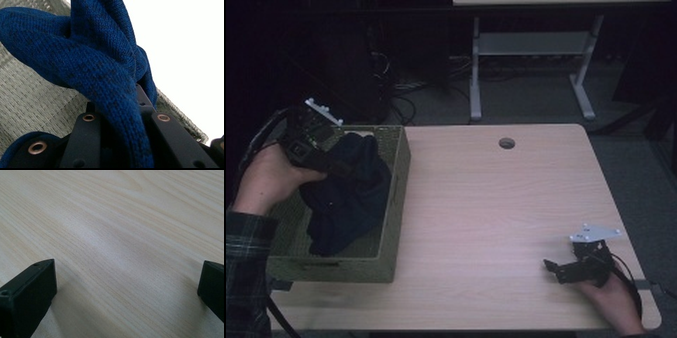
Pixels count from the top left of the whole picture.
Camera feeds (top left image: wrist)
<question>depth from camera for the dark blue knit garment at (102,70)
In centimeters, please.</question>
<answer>Roughly 7.7 cm</answer>
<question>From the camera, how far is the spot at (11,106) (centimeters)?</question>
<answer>Roughly 30.8 cm</answer>
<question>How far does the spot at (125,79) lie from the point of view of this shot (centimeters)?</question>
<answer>Roughly 8.1 cm</answer>
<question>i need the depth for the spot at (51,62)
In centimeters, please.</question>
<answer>Roughly 7.9 cm</answer>
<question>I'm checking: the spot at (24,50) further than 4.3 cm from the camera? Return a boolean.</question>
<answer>True</answer>
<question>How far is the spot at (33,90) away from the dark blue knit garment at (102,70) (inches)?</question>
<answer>Roughly 11.4 in</answer>
